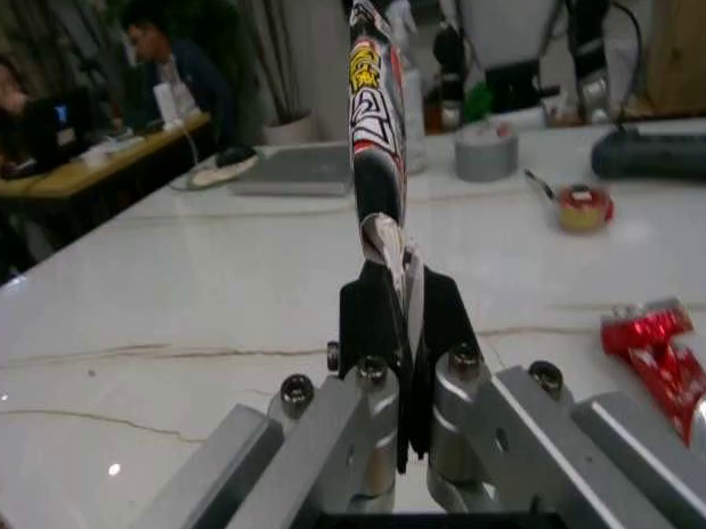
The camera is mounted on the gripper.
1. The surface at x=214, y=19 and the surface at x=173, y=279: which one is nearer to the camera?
The surface at x=173, y=279 is closer to the camera.
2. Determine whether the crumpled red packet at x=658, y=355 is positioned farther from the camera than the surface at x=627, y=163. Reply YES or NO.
NO
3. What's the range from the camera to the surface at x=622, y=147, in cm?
I'd say 49.3 cm.
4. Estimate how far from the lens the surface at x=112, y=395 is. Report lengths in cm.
The surface at x=112, y=395 sits about 40.7 cm away.
